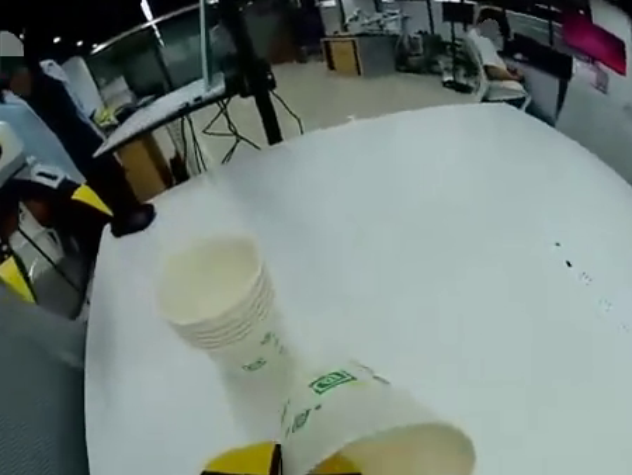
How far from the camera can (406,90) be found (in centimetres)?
328.1

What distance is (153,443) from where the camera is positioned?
181 mm

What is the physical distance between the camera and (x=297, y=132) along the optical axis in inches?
98.40

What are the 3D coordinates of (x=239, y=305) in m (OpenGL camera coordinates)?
(-0.044, -0.039, -0.163)

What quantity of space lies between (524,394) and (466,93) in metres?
4.159

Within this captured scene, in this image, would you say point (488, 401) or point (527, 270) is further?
point (527, 270)

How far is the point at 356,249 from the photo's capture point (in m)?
0.328

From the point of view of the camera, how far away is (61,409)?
19.7 centimetres

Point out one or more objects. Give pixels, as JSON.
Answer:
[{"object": "held cup", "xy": [384, 437]}]

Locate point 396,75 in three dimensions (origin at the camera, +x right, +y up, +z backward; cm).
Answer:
(132.2, 262.9, -407.5)

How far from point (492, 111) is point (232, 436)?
0.940m

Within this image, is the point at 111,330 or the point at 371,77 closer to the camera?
the point at 111,330

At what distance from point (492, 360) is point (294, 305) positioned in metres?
0.196

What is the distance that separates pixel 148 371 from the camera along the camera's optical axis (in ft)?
0.782

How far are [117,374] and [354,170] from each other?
432 mm

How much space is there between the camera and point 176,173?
6.628ft

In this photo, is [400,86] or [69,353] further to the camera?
[400,86]

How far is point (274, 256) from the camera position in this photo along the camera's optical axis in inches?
13.22
